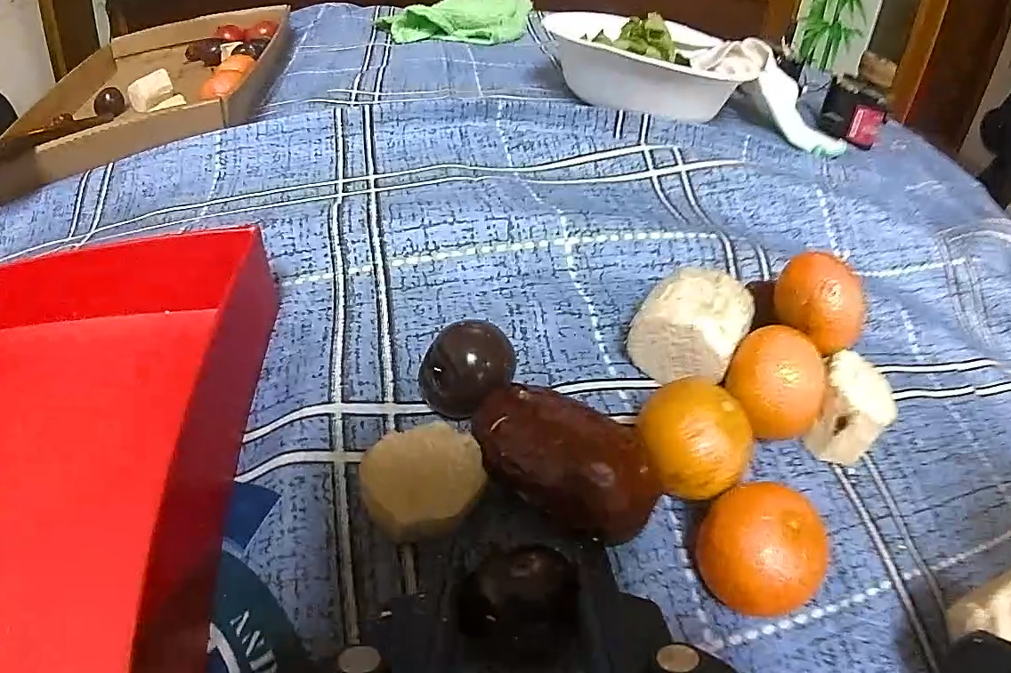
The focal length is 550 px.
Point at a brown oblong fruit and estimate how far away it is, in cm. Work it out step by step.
Pixel: (565, 464)
Edges: (472, 415), (653, 505)
Apparent span = sqrt((653 - 472)^2 + (505 - 415)^2) = 202 px
Real span ≈ 5.0 cm
Distance from the camera = focal length * real span / apparent span = 550 * 5.0 / 202 = 13.6 cm
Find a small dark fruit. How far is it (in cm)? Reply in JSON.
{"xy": [521, 591], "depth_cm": 10.6}
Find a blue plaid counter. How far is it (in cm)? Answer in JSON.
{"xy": [521, 187], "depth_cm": 23.9}
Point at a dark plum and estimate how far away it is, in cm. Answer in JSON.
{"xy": [467, 369], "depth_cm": 14.3}
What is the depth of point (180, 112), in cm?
22.4
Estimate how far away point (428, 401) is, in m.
0.154
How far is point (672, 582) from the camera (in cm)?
13.1
